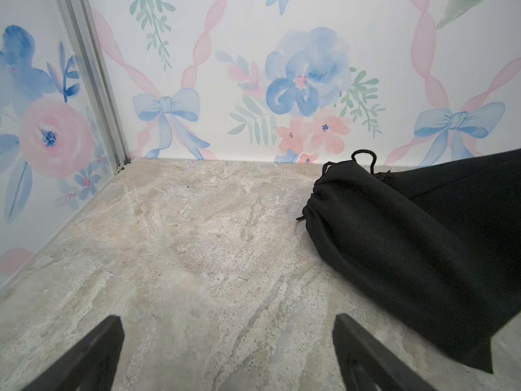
<question>Would moving the gripper 6.7 inches in its pointing direction leave it still before the black drawstring pouch?</question>
<answer>no</answer>
<question>Which way should I jog the tool to line it up with the black drawstring pouch, left or right?</question>
<answer>right</answer>
